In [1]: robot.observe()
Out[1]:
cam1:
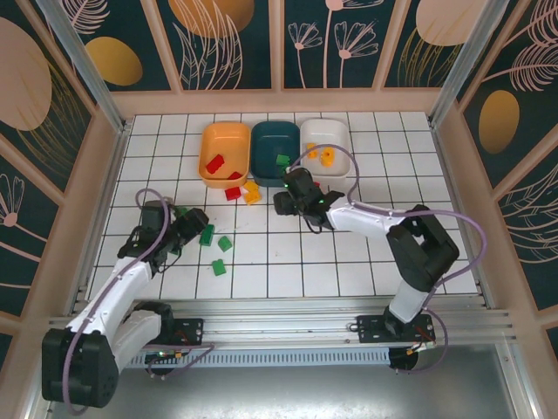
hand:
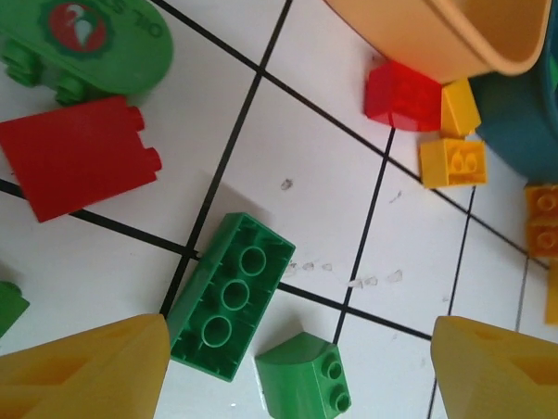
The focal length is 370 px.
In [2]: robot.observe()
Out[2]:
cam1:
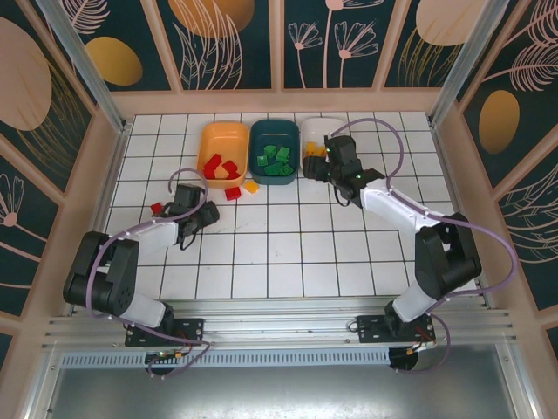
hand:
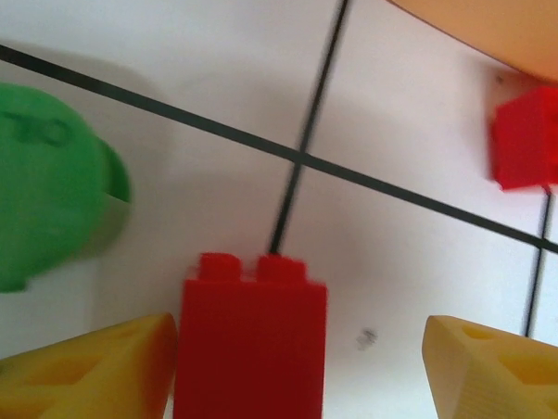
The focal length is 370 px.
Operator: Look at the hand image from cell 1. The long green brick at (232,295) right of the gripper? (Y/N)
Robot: N.
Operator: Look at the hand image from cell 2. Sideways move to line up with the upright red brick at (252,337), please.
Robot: Left by 1.1 centimetres.
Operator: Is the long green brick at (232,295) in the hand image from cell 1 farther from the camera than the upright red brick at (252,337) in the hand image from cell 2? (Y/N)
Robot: Y.
